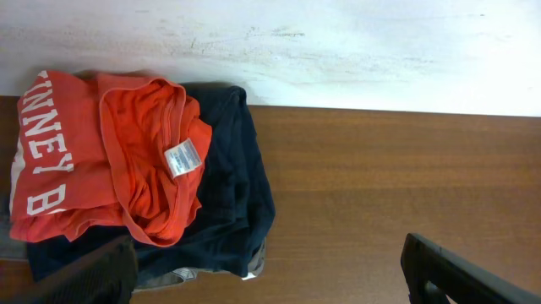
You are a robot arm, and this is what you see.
How far is the T-shirt seen at (111, 160) in front of your fingers, counting only the gripper's forward direction?
184 millimetres
What is the lateral distance, with direction, from the gripper tips to the T-shirt seen at (111, 160)?
left: 169 millimetres
